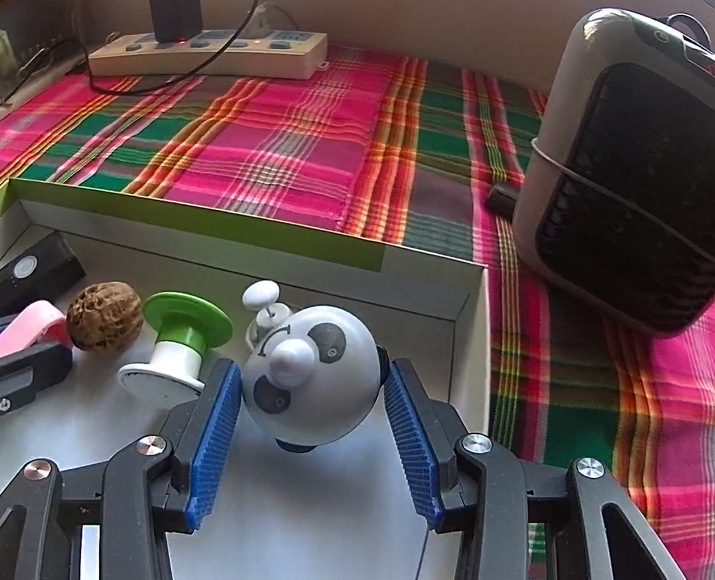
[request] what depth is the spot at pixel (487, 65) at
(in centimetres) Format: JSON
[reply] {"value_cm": 35.7}
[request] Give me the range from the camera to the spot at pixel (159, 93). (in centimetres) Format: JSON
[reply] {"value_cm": 27.8}
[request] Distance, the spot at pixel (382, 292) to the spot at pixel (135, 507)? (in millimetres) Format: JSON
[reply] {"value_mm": 115}
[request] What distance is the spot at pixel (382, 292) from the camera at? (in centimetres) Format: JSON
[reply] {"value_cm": 15.2}
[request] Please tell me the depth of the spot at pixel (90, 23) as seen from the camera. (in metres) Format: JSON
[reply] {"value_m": 0.367}
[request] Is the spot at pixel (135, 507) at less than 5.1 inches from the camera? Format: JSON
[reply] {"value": true}
